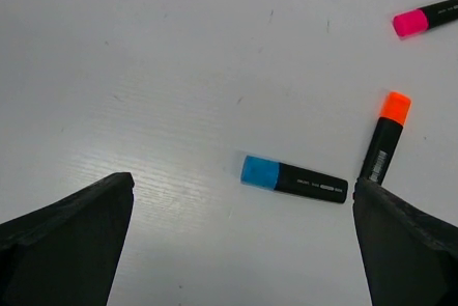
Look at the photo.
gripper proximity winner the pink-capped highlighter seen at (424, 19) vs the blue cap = the blue cap
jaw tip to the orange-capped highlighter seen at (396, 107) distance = 31.5 cm
